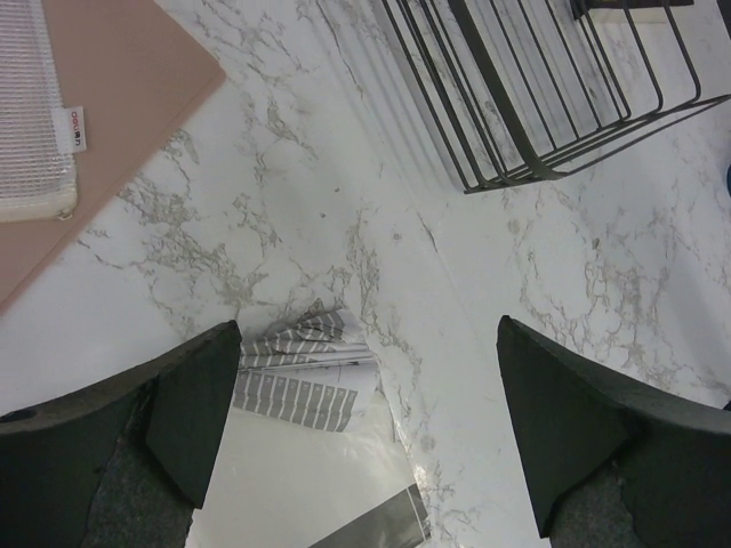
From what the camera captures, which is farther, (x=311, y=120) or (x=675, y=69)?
(x=675, y=69)

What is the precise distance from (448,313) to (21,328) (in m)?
0.280

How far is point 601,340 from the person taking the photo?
0.414m

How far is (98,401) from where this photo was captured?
8.3 centimetres

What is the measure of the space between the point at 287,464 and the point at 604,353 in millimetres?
303

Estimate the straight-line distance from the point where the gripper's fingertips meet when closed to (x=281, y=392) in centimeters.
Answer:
14.6

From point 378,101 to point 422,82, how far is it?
39 mm

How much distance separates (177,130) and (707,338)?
541 mm

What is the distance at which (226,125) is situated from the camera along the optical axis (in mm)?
305

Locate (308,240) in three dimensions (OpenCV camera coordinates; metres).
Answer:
(-0.045, -0.025, 0.320)

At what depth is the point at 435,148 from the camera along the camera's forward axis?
0.365m

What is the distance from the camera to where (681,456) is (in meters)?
0.060

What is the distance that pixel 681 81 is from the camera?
1.614 ft

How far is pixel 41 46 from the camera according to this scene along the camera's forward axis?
0.841ft

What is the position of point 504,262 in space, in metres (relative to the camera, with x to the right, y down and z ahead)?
(0.112, -0.012, 0.380)

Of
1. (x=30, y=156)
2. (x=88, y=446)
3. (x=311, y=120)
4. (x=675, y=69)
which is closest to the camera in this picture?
(x=88, y=446)

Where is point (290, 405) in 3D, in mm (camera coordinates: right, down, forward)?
(-51, 81, 278)

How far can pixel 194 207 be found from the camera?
29.3 centimetres

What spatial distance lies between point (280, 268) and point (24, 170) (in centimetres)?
15.5

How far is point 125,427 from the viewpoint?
0.081 metres

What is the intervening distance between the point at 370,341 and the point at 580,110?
309 millimetres

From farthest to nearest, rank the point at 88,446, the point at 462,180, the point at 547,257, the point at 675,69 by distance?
the point at 675,69 → the point at 547,257 → the point at 462,180 → the point at 88,446

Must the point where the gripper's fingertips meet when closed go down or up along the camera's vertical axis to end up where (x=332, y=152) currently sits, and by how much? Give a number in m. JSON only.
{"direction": "up", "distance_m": 0.110}

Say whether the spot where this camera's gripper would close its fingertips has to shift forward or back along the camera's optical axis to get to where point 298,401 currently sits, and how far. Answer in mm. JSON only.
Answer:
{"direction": "forward", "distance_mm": 128}

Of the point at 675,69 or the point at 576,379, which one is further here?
the point at 675,69

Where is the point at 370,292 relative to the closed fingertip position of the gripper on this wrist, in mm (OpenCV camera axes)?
(1, -6, 184)

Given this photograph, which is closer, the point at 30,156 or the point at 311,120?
the point at 30,156
